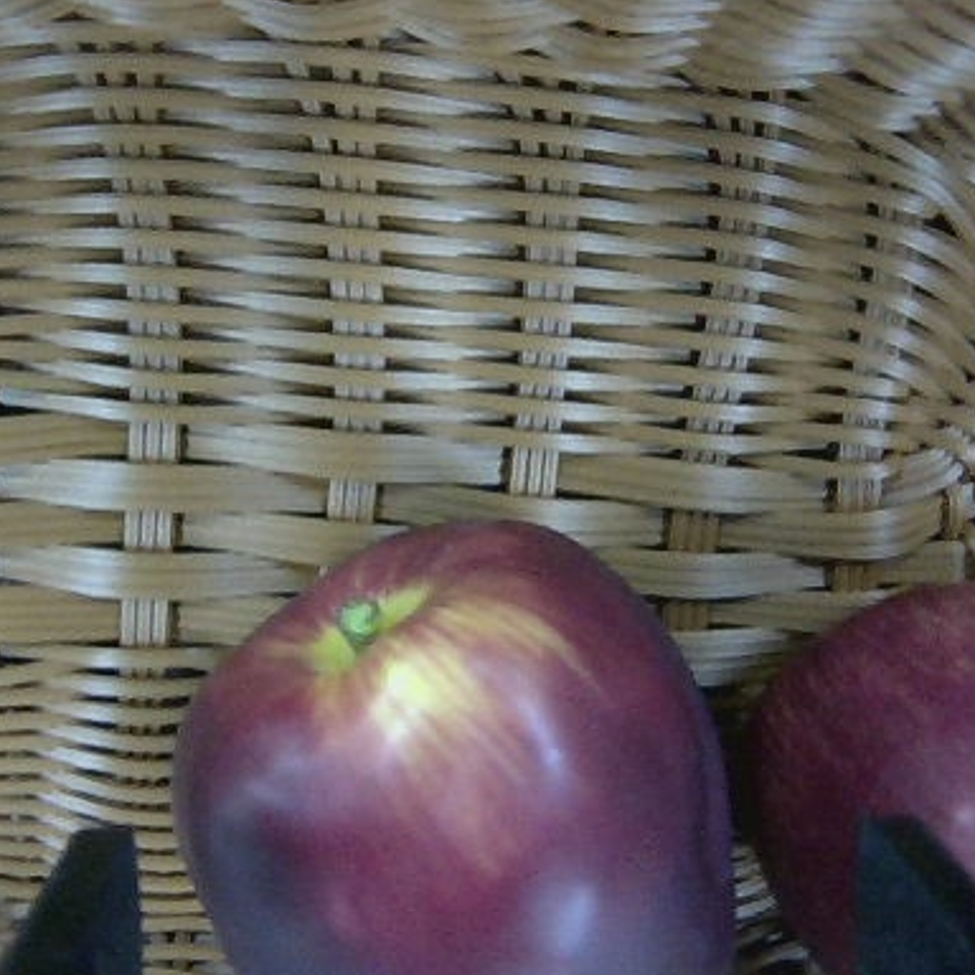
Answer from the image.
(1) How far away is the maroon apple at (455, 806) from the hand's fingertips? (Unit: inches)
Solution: 0.7 in
